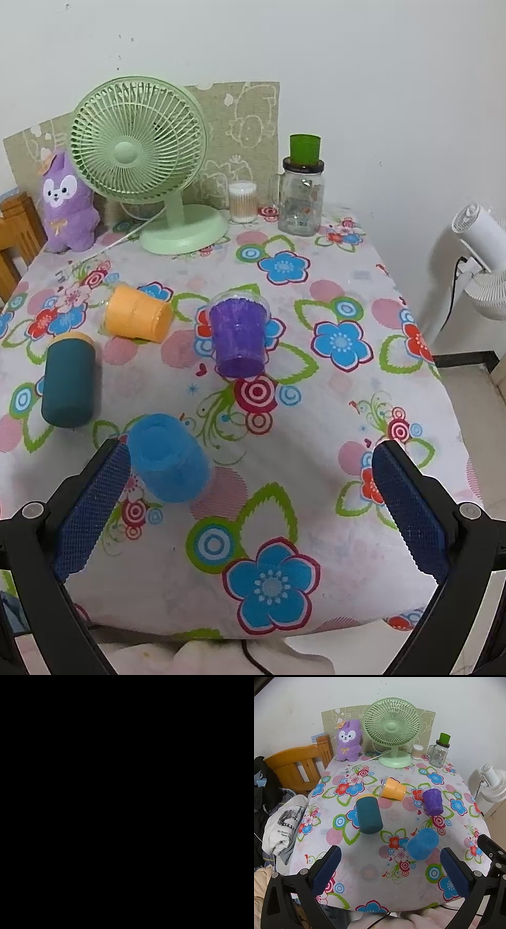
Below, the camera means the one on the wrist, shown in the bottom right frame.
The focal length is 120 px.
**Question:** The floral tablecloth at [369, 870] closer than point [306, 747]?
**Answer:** yes

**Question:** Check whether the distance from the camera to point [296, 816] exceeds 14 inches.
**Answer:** yes

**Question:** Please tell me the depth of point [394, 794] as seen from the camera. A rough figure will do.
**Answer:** 15 inches

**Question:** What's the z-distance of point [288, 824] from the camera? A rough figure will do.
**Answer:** 17 inches

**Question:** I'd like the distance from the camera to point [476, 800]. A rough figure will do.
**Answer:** 38 inches

